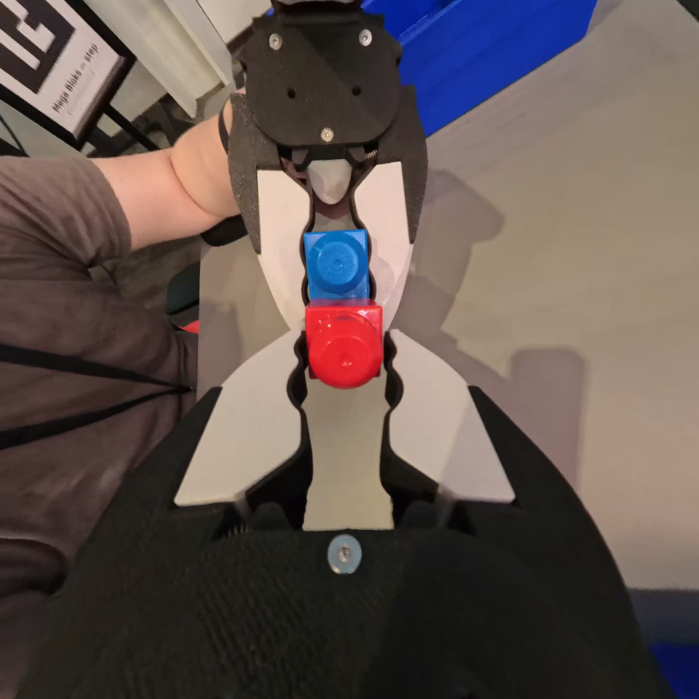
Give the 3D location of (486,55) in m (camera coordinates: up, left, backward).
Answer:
(0.272, -0.127, -0.272)

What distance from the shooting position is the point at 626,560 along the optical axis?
0.608ft

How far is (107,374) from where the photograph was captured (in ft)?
1.092

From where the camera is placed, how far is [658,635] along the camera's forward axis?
17.2 cm

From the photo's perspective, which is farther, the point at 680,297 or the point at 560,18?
the point at 560,18

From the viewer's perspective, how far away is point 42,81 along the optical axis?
0.586 m

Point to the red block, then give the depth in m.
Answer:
(344, 351), 0.105 m

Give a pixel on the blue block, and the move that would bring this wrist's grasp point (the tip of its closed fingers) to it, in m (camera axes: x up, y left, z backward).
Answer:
(336, 264), offset (0.031, 0.004, 0.014)

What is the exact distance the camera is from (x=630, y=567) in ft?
0.603

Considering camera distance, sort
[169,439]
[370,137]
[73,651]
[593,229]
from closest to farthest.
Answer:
[73,651] → [169,439] → [370,137] → [593,229]

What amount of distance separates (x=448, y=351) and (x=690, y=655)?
0.702ft

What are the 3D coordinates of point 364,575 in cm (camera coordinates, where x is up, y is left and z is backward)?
(-3.7, -0.2, -4.8)

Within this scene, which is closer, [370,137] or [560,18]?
[370,137]

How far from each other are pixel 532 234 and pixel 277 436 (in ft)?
0.939

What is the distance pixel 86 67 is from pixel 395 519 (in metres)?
1.009

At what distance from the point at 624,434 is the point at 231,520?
256 mm

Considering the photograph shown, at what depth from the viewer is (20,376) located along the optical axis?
27.8 cm

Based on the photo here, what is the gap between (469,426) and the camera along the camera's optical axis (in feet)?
0.262

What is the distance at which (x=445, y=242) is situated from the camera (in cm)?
29.2
